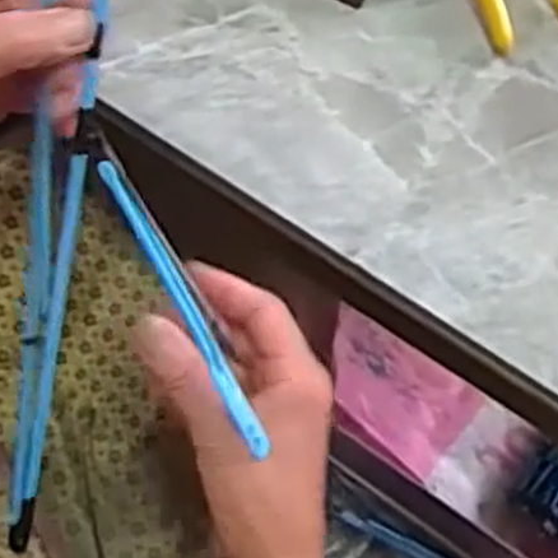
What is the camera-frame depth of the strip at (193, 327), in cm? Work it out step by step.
Edges: (105, 159), (267, 457)
Real size across the view ≈ 14.8 cm
Size in pixels = √((267 - 105)² + (457 - 159)²) = 339 px
Focal length ≈ 1000 px
Distance = focal length · real size / size in pixels = 1000 · 14.8 / 339 = 43.7 cm
